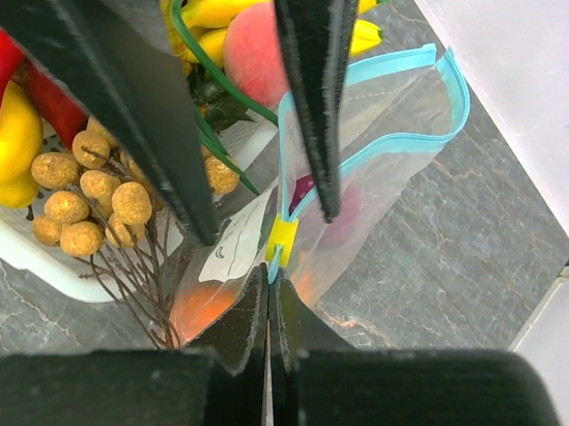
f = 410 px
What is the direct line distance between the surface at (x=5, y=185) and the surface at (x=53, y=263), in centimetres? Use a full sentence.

Going straight from the surface at (x=5, y=185) to the surface at (x=53, y=263) covers 5.6 centimetres.

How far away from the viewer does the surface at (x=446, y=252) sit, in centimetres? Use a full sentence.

From the lens, the surface at (x=446, y=252) is about 52.5 centimetres away.

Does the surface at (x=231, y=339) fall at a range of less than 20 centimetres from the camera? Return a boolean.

True

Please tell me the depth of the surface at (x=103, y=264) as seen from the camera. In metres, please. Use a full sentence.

The distance between the lens and the surface at (x=103, y=264) is 0.254 metres.

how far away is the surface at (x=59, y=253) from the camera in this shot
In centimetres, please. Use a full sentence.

The camera is separated from the surface at (x=59, y=253) by 25.2 centimetres.

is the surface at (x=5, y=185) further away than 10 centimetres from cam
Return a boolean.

True

